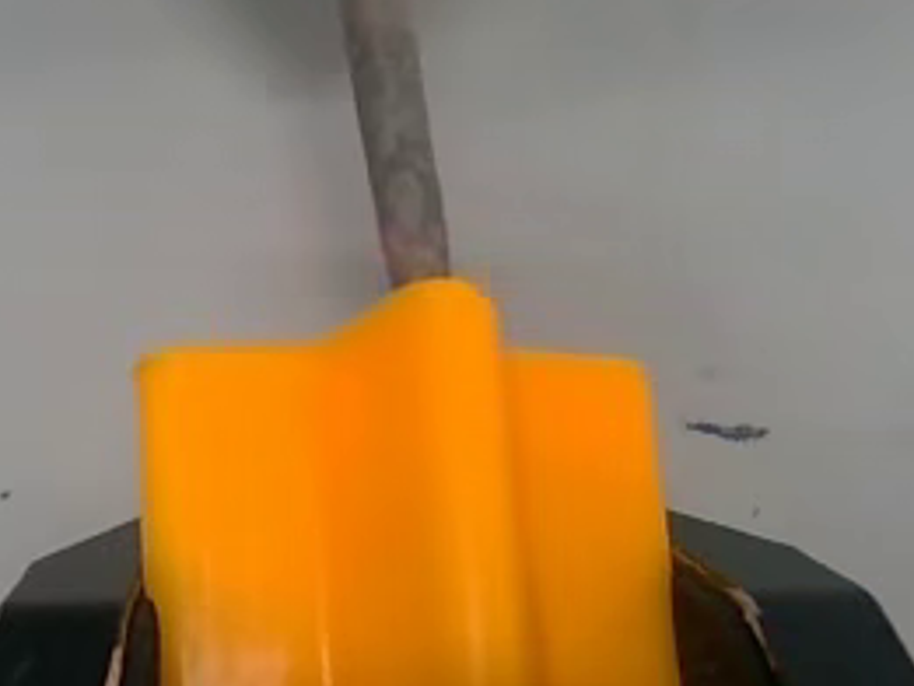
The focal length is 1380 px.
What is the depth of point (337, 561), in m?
0.081
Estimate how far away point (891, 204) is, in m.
0.116
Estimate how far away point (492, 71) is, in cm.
12.0
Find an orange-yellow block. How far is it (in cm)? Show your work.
Position in the image: (400, 516)
Endpoints: (148, 584), (665, 547)
Apparent size = √((665 - 148)² + (584 - 547)²) = 518 px
Actual size ≈ 3.2 cm
Distance from the camera = focal length × actual size / apparent size = 1380 × 3.2 / 518 = 8.5 cm
